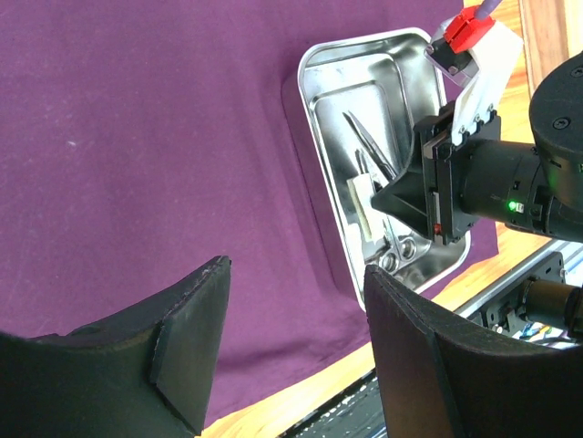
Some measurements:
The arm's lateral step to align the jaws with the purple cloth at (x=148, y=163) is 4.3 inches left.
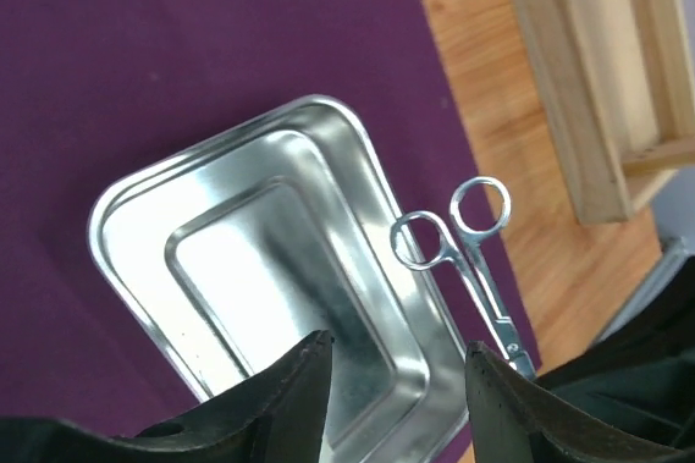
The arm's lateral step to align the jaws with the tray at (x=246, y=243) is 3.7 inches left.
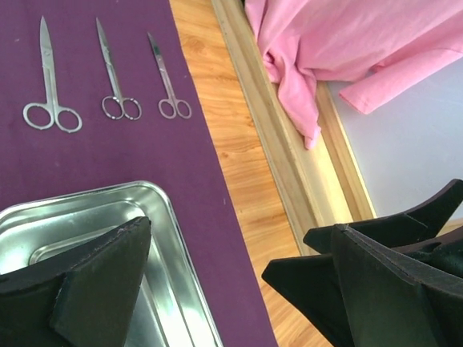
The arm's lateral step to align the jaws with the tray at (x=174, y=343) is 2.8 inches left.
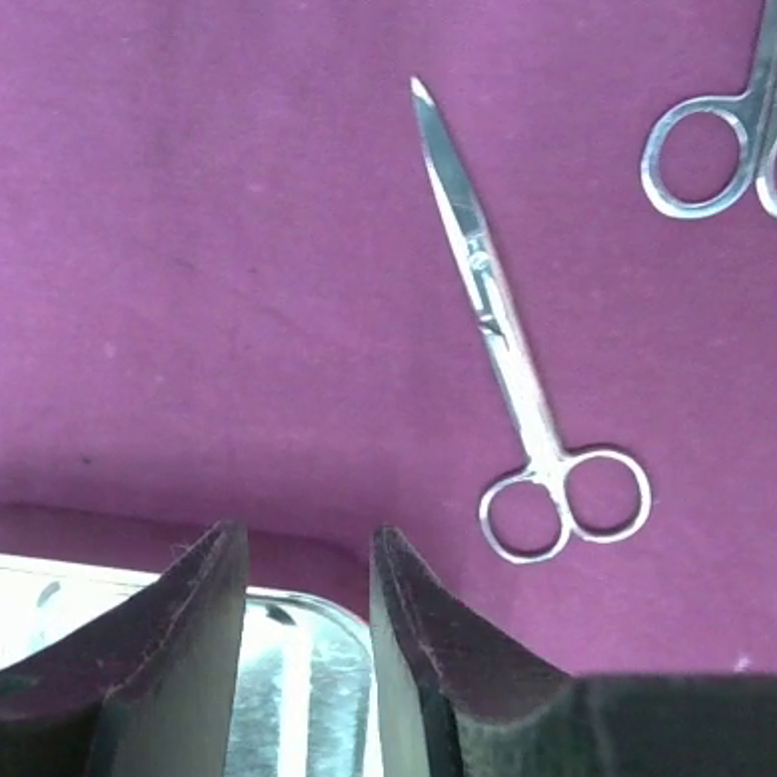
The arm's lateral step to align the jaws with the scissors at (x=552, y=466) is 2.7 inches right.
